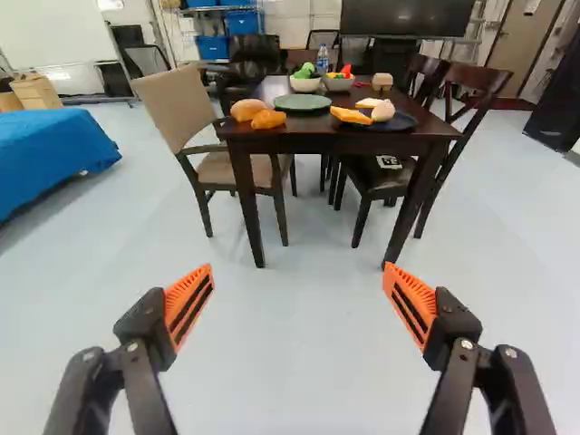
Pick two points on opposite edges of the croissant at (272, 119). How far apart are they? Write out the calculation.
Physical size ≈ 10.9 cm
Opposite edges: (253, 119), (285, 119)
Apparent size = 285 − 253 = 32 px
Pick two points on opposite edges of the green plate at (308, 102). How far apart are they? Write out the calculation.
Physical size ≈ 24.1 cm
Opposite edges: (274, 102), (331, 102)
Apparent size = 331 − 274 = 57 px
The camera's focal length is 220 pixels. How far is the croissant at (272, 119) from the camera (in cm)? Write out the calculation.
Depth = focal length × physical size ÷ apparent size = 220 × 10.9 ÷ 32 = 74.9 cm
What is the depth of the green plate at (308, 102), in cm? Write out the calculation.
Depth = focal length × physical size ÷ apparent size = 220 × 24.1 ÷ 57 = 93.0 cm
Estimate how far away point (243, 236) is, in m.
1.353
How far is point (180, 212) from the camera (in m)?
1.546
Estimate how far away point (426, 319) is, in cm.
12.2
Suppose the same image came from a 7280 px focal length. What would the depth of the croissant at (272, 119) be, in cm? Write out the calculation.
Depth = focal length × physical size ÷ apparent size = 7280 × 10.9 ÷ 32 = 2479.8 cm
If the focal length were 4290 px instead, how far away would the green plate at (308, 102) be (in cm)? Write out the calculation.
Depth = focal length × physical size ÷ apparent size = 4290 × 24.1 ÷ 57 = 1813.8 cm
